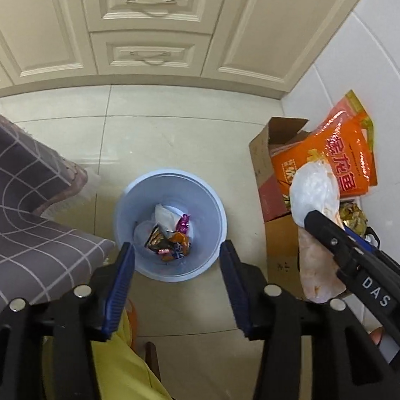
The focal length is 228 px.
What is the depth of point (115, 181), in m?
0.763
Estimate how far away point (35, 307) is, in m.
0.068
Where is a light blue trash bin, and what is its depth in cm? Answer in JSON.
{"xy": [203, 198], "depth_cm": 54.9}
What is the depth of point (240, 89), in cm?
90.7
